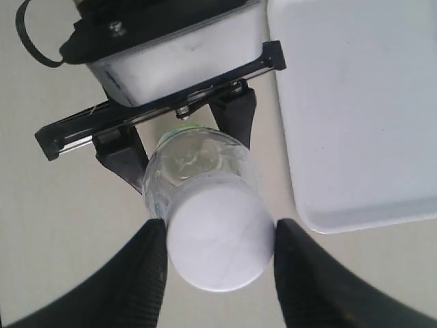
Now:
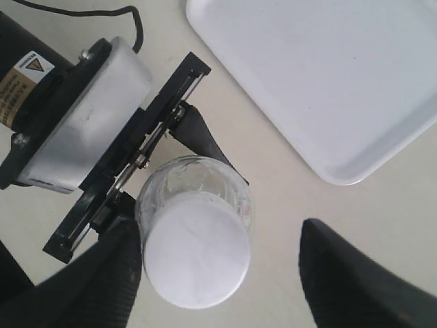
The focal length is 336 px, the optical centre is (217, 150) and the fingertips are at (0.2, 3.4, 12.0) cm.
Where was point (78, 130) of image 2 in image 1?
[178, 55]
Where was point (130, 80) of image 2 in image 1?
[248, 39]
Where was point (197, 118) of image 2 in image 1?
[251, 103]
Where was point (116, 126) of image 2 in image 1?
[205, 74]
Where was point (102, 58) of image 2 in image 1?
[239, 2]
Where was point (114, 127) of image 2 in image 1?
[203, 74]
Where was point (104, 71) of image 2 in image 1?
[236, 15]
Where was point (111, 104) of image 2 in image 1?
[217, 51]
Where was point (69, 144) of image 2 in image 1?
[161, 63]
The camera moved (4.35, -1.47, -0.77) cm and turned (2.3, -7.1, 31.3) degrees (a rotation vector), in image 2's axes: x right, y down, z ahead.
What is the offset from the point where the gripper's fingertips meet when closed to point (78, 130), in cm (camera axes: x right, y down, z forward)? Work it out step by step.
Match in image 1: (178, 55)
Lens distortion: small
Corrected for the turn = (178, 55) rotated by (-2.3, 7.1, -31.3) degrees = (179, 92)
Shift in x = 179 - 78 = 101 px
Pixels from centre = 179 - 217 = -38 px
Depth = (focal length × move right - pixels from centre × move ahead) / shift = (336 × 4.35 - (-38) × (-0.77)) / 101 = (1461.6 - 29.26) / 101 = 1432.34 / 101 = 14.2 cm
Right of the camera = (x - centre x) × depth / focal length = (78 - 217) × 14.2 / 336 = -5.9 cm
Down from the camera = (y - centre y) × depth / focal length = (130 - 150) × 14.2 / 336 = -0.8 cm
Offset = (right, down, depth) - fingertips = (-5.9, -0.8, 14.2) - (0.2, 3.4, 12.0) = (-6.1, -4.2, 2.2) cm
Would the fingertips close on that exact spot? no
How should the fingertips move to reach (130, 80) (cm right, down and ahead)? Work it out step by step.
Match in image 1: (248, 39)
Lens distortion: small
Corrected for the turn = (248, 39) rotated by (-2.3, 7.1, -31.3) degrees = (229, 41)
Shift in x = 229 - 130 = 99 px
Pixels from centre = 229 - 217 = 12 px
Depth = (focal length × move right - pixels from centre × move ahead) / shift = (336 × 4.35 - 12 × (-0.77)) / 99 = (1461.6 - (-9.24)) / 99 = 1470.84 / 99 = 14.9 cm
Right of the camera = (x - centre x) × depth / focal length = (130 - 217) × 14.9 / 336 = -3.9 cm
Down from the camera = (y - centre y) × depth / focal length = (80 - 150) × 14.9 / 336 = -3.1 cm
Offset = (right, down, depth) - fingertips = (-3.9, -3.1, 14.9) - (0.2, 3.4, 12.0) = (-4.1, -6.5, 2.9) cm
Would the fingertips close on that exact spot? no
